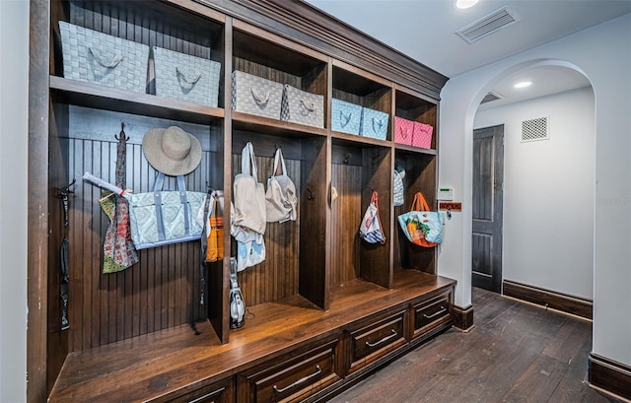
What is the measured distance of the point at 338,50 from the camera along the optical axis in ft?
6.89

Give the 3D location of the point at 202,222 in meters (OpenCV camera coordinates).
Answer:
(-0.69, 0.13, 1.66)

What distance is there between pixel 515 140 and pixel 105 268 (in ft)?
15.4

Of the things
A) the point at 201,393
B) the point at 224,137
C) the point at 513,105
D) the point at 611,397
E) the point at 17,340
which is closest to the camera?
the point at 17,340

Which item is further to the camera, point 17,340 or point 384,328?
point 384,328

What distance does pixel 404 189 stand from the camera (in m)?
3.28

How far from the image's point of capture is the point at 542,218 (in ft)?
11.7

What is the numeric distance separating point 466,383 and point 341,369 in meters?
0.94

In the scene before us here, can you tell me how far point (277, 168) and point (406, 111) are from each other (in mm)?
1990

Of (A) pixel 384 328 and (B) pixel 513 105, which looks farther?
(B) pixel 513 105

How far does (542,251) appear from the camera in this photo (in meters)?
3.54

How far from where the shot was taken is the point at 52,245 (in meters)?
1.25

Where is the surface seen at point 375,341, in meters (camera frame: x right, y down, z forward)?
(0.46, 1.07, 2.08)

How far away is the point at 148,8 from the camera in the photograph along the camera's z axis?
1468mm

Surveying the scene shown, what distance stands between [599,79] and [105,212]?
3.46 m

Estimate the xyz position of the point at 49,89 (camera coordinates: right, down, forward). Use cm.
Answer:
(-115, -49, 118)

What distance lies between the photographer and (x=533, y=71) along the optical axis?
9.34 ft

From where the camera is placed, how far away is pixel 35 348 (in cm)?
106

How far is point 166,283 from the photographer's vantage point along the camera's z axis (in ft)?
5.72

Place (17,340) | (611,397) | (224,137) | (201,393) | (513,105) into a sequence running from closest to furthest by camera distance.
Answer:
1. (17,340)
2. (201,393)
3. (224,137)
4. (611,397)
5. (513,105)

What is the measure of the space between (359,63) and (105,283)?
2.34 meters

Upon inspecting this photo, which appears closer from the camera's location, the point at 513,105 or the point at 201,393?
the point at 201,393

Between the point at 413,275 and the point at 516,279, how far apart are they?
1880 millimetres
